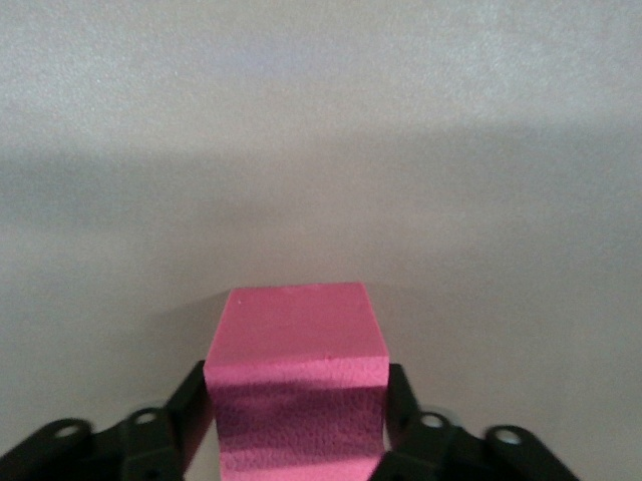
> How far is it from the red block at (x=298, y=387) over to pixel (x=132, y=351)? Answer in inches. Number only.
3.9
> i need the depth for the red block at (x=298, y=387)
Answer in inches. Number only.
5.1
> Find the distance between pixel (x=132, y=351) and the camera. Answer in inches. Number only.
7.2
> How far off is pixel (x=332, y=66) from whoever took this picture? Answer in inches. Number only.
5.8
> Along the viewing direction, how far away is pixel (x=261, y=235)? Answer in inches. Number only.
6.6
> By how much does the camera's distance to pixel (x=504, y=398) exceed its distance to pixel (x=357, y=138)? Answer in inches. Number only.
1.7
